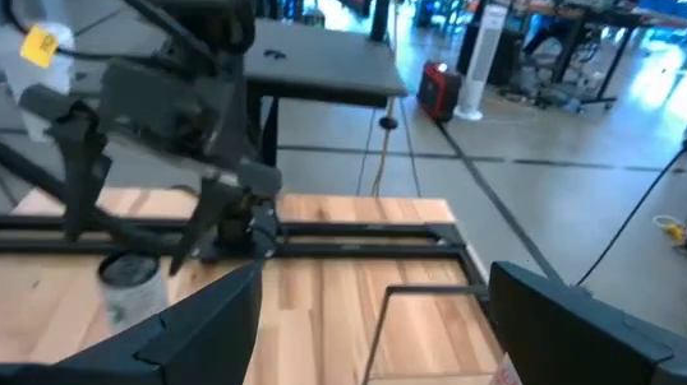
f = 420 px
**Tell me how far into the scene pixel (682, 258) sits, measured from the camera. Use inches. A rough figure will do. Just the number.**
88

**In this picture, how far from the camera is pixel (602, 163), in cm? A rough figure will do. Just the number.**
323

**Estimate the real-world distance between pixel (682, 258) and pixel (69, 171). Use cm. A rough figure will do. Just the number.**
285

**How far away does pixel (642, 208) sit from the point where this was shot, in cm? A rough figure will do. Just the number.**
267

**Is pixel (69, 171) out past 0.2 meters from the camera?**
Yes.

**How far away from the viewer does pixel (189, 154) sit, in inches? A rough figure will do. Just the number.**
11

